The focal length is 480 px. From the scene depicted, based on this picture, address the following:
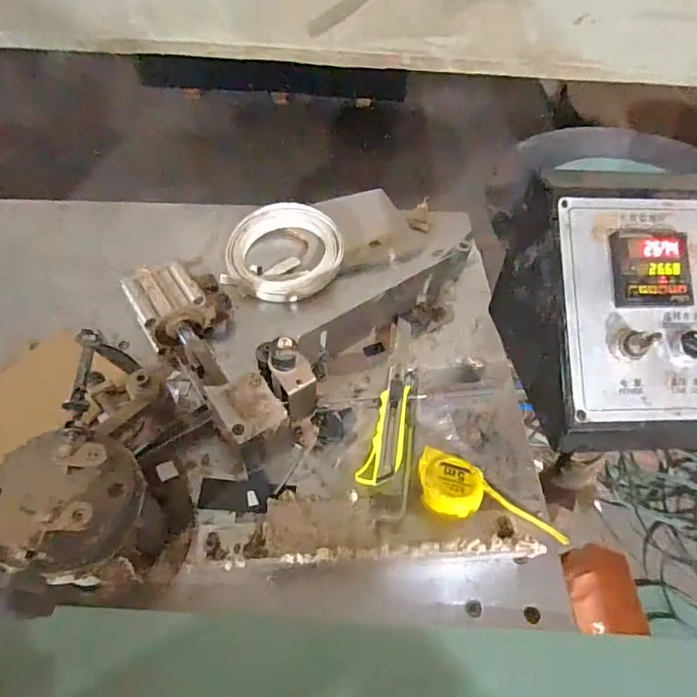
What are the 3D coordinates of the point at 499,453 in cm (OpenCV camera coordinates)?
(17.9, 12.5, 57.2)

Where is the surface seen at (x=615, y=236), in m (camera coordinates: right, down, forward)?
(0.251, -0.105, 0.452)

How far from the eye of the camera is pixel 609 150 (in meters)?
1.029

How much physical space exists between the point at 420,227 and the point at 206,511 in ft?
1.727

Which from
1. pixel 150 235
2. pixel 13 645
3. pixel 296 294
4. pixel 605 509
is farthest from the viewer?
pixel 605 509

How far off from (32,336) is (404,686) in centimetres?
60.7

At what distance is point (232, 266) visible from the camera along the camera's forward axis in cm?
69.2

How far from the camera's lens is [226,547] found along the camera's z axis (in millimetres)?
491

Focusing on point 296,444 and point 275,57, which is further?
point 275,57

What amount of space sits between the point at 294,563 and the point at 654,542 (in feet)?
4.192

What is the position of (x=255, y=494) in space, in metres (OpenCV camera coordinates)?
(-0.101, 0.160, 0.525)

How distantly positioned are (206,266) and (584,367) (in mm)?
510

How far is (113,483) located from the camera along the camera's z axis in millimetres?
403

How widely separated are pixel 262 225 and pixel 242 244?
0.146 feet

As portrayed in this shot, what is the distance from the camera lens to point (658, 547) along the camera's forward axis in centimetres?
130.2

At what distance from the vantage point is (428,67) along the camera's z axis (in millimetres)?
788

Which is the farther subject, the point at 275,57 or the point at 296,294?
the point at 275,57

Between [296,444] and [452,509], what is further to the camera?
[296,444]

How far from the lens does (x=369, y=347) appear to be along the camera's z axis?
646mm

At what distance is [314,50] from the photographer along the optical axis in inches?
29.71

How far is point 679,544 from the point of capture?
4.296 ft

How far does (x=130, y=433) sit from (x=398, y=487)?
317mm

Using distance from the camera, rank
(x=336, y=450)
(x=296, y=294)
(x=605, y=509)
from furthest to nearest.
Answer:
(x=605, y=509) > (x=296, y=294) > (x=336, y=450)
